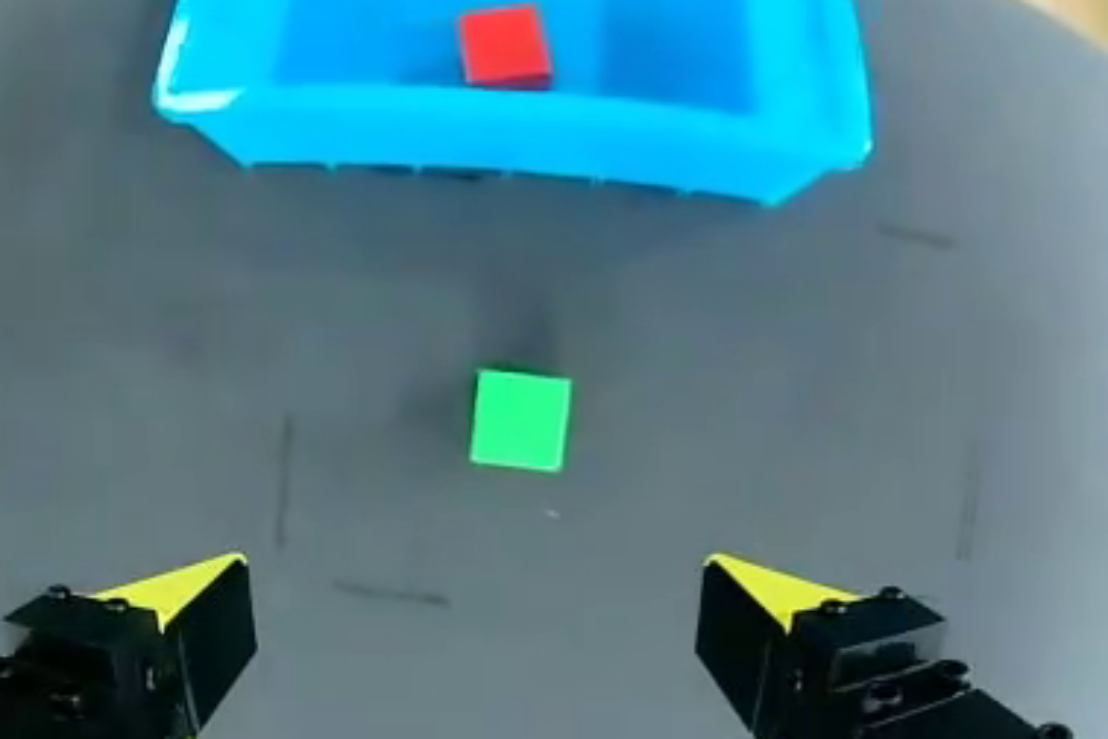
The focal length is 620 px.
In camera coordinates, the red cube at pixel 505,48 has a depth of 20 centimeters.
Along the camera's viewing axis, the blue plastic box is 20 centimeters out.
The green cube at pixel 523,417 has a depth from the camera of 20 centimeters.
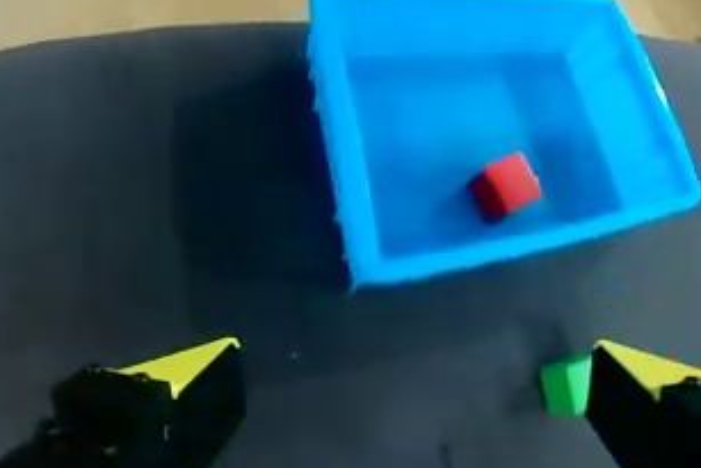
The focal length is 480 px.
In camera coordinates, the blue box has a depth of 21 centimeters.
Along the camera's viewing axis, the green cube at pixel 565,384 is 25 centimeters out.
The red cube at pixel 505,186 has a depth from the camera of 28 centimeters.
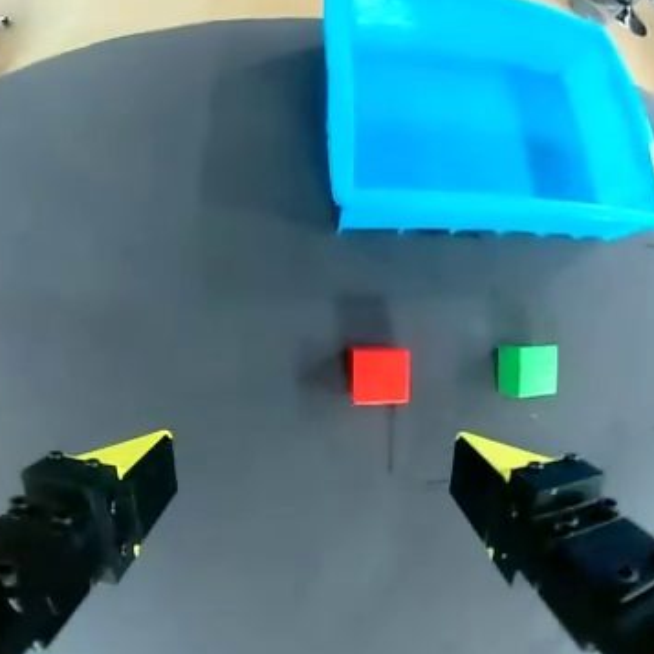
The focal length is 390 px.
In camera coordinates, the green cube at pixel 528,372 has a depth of 20 centimeters.
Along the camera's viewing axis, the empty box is 17 centimeters out.
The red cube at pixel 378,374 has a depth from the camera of 20 centimeters.
